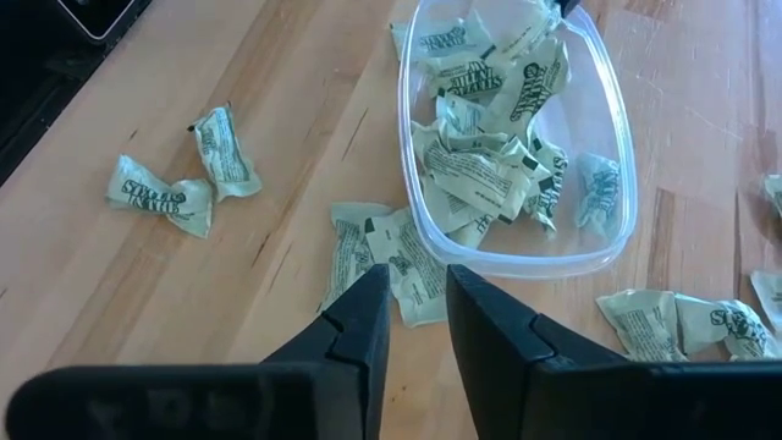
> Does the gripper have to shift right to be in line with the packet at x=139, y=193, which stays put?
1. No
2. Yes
1
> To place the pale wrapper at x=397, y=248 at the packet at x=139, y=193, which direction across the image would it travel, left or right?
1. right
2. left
2
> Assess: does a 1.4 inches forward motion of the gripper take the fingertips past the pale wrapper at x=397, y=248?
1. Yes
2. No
2
